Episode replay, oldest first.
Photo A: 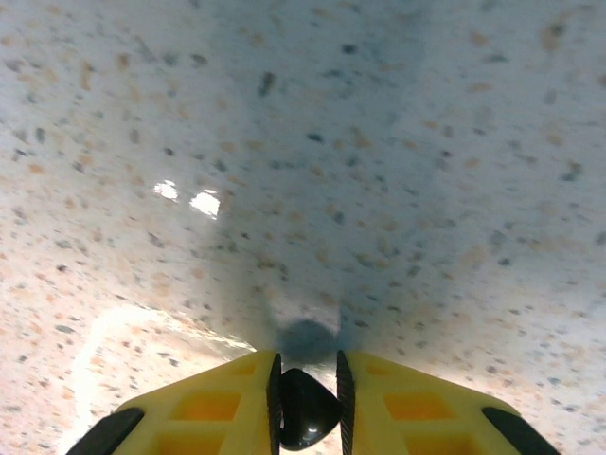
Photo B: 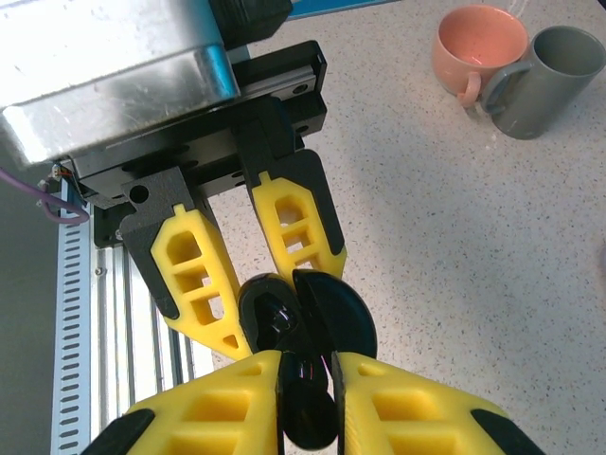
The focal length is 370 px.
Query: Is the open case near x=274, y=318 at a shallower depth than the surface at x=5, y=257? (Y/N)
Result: Y
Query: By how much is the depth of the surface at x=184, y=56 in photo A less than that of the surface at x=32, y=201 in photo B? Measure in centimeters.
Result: 42.7 centimeters
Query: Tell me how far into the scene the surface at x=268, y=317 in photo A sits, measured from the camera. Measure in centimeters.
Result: roughly 9.0 centimeters
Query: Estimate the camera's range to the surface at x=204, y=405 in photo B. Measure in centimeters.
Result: roughly 6.9 centimeters
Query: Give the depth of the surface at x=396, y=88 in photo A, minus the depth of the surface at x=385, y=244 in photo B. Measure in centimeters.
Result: -38.7 centimeters
